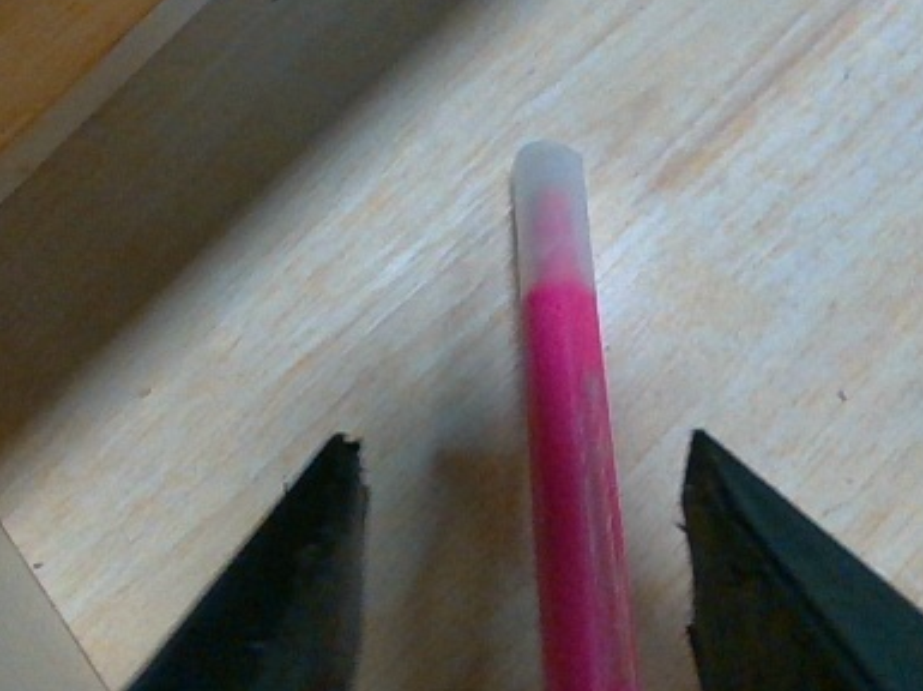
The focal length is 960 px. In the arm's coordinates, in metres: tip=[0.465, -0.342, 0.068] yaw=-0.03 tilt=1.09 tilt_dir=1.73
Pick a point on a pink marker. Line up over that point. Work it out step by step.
Pink marker: at (578, 608)
Going straight down, the gripper lands at: (596, 620)
Offset right in the picture ≈ -0.003 m
Offset up in the picture ≈ 0.002 m
Picture right, in the arm's axes = (cos(yaw), sin(yaw)) = (cos(-0.03), sin(-0.03)) = (1.000, -0.030)
Picture up, in the arm's axes = (-sin(yaw), cos(yaw)) = (0.030, 1.000)
Move = offset right × picture right + offset up × picture up = -0.003 × (1.000, -0.030) + 0.002 × (0.030, 1.000) = (-0.003, 0.002) m
New position = tip + move = (0.465, -0.342) + (-0.003, 0.002) = (0.462, -0.340) m
Distance to move = √((-0.003)² + 0.002²) = 0.004 m
Lined up to begin with (within 0.02 m)? 0.004 < 0.02, so yes
